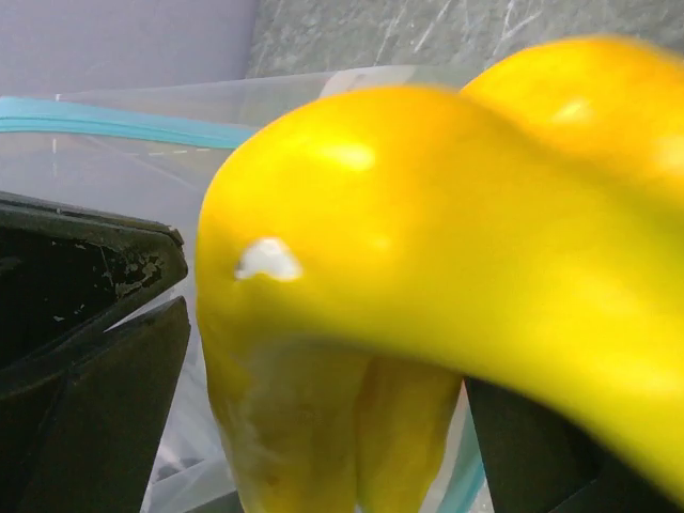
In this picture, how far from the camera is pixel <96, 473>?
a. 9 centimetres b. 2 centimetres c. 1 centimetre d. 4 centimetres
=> a
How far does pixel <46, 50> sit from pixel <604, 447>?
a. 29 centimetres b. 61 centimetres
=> b
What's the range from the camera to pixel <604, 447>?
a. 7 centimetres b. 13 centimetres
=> a
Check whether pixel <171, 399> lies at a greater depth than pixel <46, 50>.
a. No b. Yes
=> a
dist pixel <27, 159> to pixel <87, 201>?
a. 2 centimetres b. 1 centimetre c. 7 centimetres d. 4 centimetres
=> c
